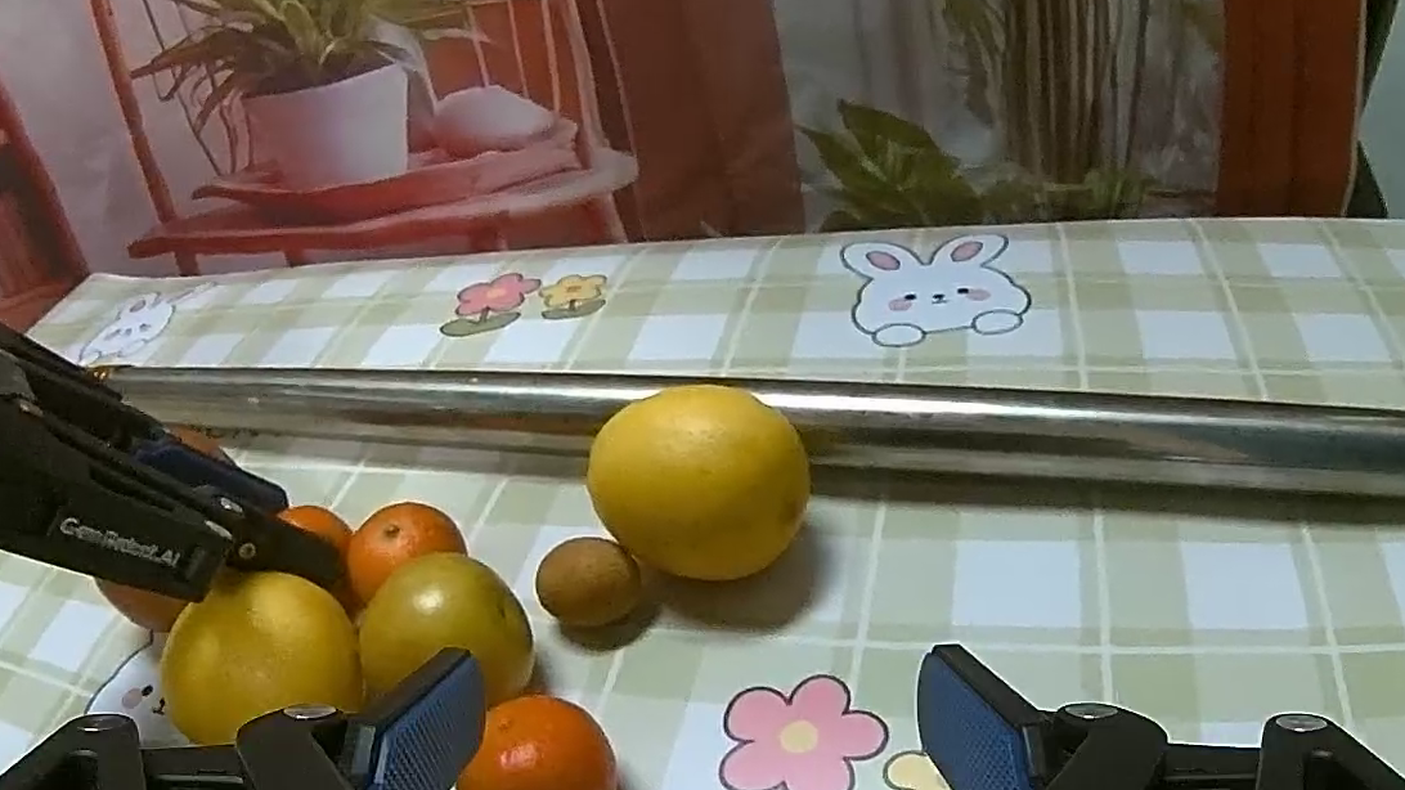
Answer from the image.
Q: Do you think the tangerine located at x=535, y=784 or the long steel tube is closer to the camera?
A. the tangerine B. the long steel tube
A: A
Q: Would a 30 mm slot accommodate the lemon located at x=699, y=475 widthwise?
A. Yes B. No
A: B
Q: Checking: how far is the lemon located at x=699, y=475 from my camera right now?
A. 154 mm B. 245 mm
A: B
